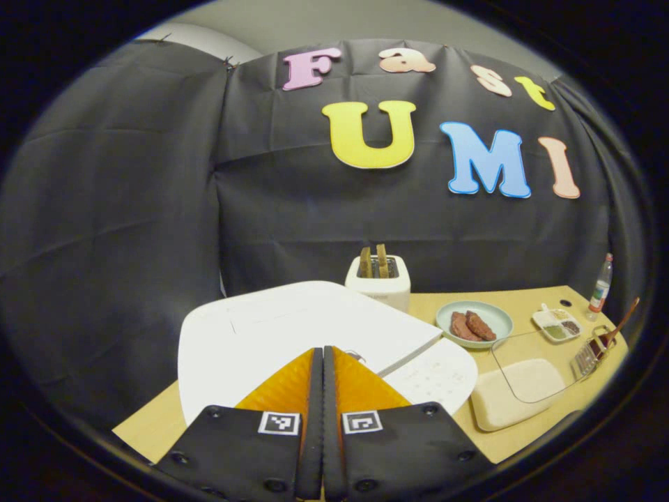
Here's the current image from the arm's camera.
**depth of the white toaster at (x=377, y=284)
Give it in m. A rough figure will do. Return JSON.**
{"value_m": 0.41}

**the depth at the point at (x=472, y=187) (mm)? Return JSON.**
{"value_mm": 614}

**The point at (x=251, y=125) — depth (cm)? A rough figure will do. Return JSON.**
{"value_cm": 74}

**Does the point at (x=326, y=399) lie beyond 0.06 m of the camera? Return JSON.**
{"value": true}

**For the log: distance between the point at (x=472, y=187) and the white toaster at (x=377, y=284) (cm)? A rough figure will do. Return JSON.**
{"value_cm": 53}

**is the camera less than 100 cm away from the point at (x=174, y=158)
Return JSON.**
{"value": true}

